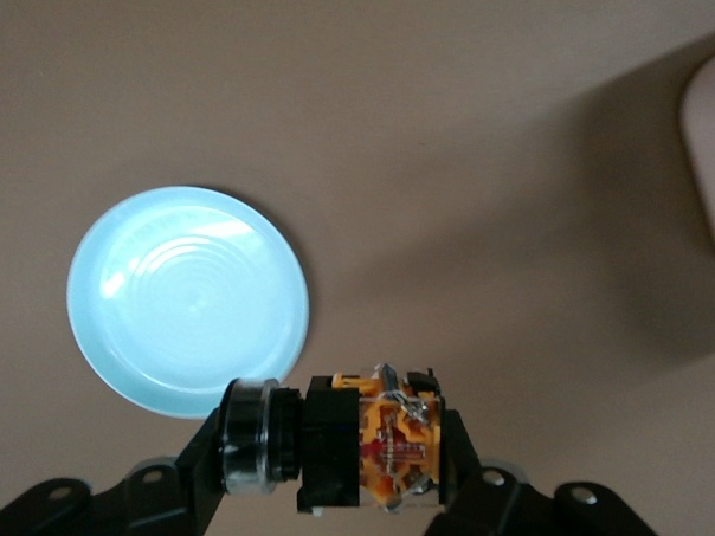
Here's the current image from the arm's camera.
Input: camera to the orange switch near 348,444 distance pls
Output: 13.2 cm.
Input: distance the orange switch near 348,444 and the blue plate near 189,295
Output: 27.4 cm.
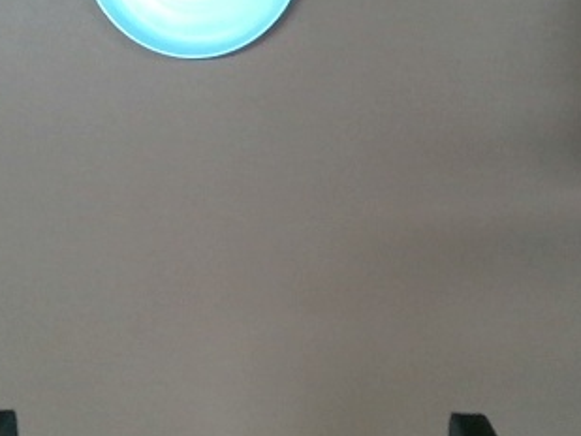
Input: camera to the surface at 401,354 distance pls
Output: 68.4 cm.
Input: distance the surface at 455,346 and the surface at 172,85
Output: 35.0 cm.
